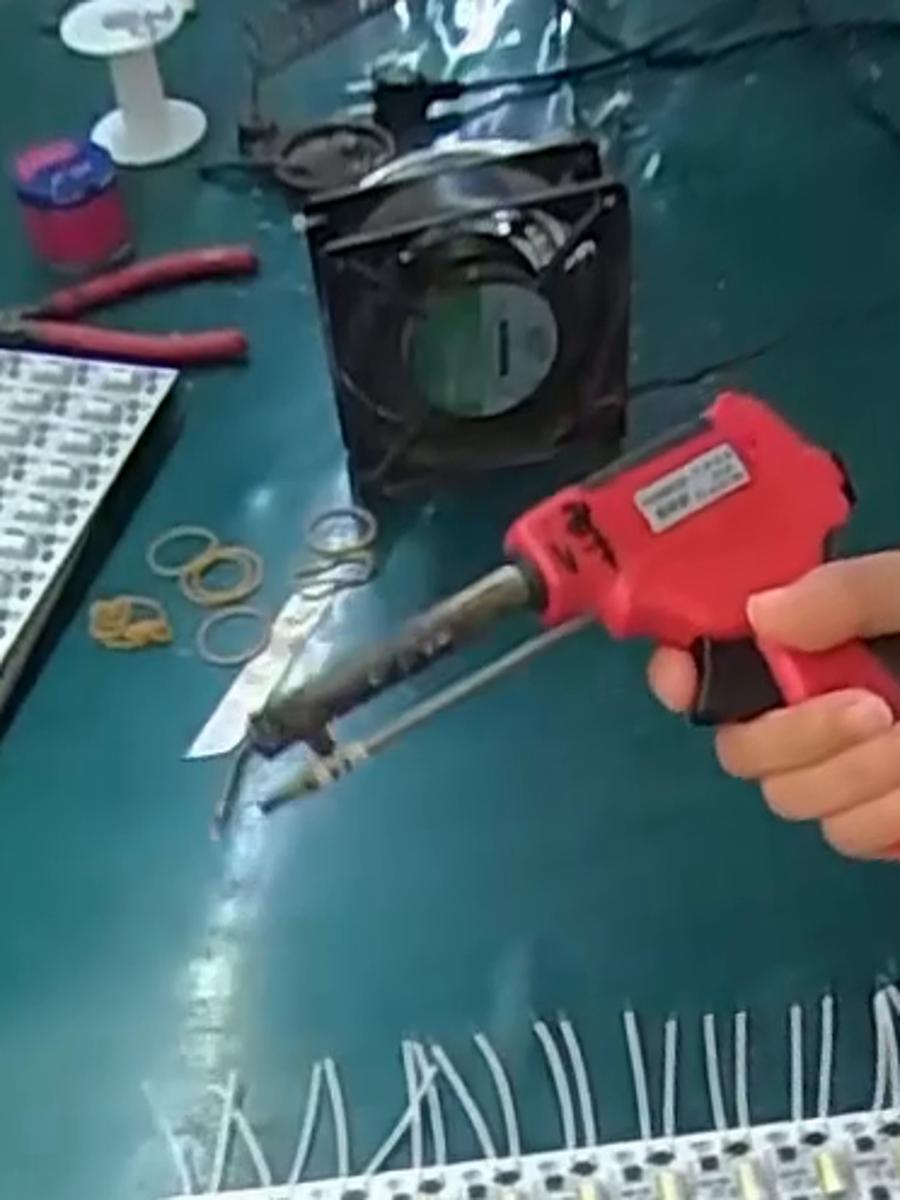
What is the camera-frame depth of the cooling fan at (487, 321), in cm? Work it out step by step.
Opposite edges: (467, 144), (467, 475)
Real size across the view ~ 13.2 cm
Size in the image = 475 - 144 = 331 px
Focal length ~ 1410 px
Depth = focal length * real size / size in the image = 1410 * 13.2 / 331 = 56.2 cm
